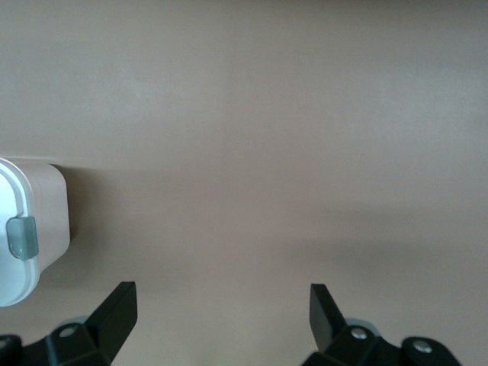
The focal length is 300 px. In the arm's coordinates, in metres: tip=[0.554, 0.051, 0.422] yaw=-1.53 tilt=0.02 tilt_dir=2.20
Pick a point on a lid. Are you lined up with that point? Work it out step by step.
Lid: pixel (19, 248)
Where the gripper would land: (242, 186)
Gap right in the image ≈ -0.335 m
Gap up in the image ≈ -0.069 m
Image right, in the arm's axes = (cos(yaw), sin(yaw)) = (cos(-1.53), sin(-1.53)) = (0.041, -0.999)
Image up, in the arm's axes = (-sin(yaw), cos(yaw)) = (0.999, 0.041)
Move = gap right × image right + gap up × image up = -0.335 × (0.041, -0.999) + (-0.069) × (0.999, 0.041) = (-0.083, 0.332) m
New position = tip + move = (0.554, 0.051) + (-0.083, 0.332) = (0.471, 0.383) m
Distance to move = √((-0.083)² + 0.332²) = 0.342 m
Lined up (within 0.02 m)? 0.342 ≥ 0.02, so no
